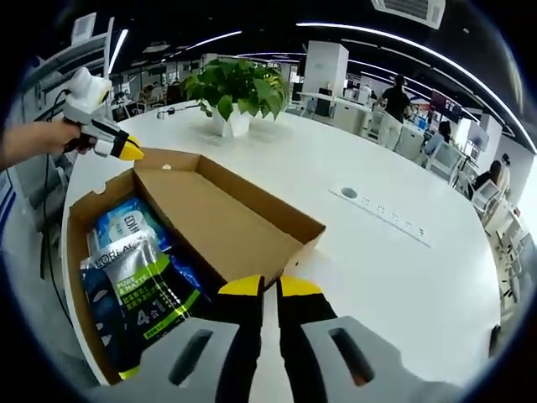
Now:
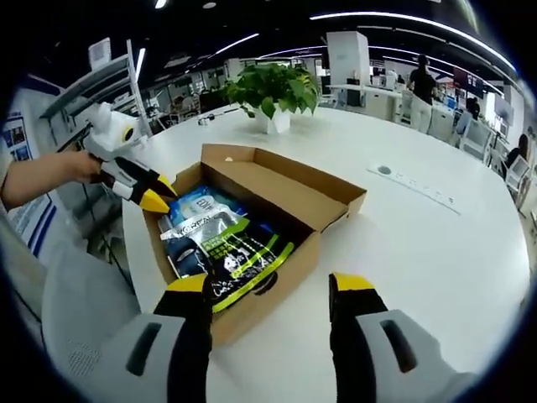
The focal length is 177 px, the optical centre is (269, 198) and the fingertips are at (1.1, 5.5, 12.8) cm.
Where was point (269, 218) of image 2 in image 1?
[193, 261]
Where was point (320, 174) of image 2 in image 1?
[270, 198]
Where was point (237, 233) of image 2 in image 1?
[155, 276]
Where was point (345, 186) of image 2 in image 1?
[299, 218]
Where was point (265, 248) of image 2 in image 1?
[182, 306]
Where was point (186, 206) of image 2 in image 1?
[114, 223]
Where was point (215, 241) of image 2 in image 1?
[129, 283]
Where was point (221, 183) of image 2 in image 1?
[149, 200]
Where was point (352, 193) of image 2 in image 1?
[308, 227]
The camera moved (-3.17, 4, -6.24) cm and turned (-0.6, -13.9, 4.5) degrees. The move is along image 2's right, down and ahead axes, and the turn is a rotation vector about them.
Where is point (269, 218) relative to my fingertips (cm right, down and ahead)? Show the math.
Match in image 1: (193, 261)
Lens distortion: too large to triangulate
Estimated depth: about 23.7 cm
Right of the camera = (x - centre x) * depth / focal length = (269 - 269) * 23.7 / 177 = 0.0 cm
Down from the camera = (y - centre y) * depth / focal length = (218 - 198) * 23.7 / 177 = 2.7 cm
Offset = (right, down, depth) - fingertips = (0.0, 2.7, 23.7) - (1.1, 5.5, 12.8) = (-1.1, -2.8, 10.9) cm
Between the fingers? no
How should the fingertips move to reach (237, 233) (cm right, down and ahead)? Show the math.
Match in image 1: (155, 276)
Lens distortion: too large to triangulate
Estimated depth: about 22.5 cm
Right of the camera = (x - centre x) * depth / focal length = (237 - 269) * 22.5 / 177 = -4.1 cm
Down from the camera = (y - centre y) * depth / focal length = (233 - 198) * 22.5 / 177 = 4.4 cm
Offset = (right, down, depth) - fingertips = (-4.1, 4.4, 22.5) - (1.1, 5.5, 12.8) = (-5.2, -1.1, 9.7) cm
Between the fingers? no
